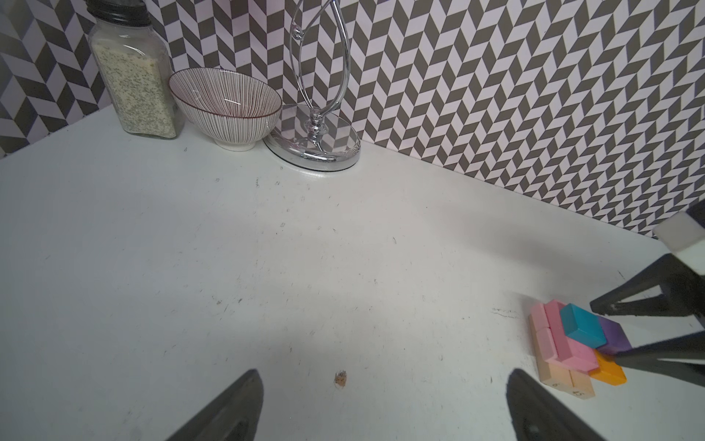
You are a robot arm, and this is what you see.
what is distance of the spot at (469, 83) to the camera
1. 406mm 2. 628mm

1

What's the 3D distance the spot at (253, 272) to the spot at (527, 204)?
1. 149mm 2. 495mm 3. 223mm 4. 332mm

2

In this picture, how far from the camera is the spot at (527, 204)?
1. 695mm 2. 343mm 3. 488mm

3

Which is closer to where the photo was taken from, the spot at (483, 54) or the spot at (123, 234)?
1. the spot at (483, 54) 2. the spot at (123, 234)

2

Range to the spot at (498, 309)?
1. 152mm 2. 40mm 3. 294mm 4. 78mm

3

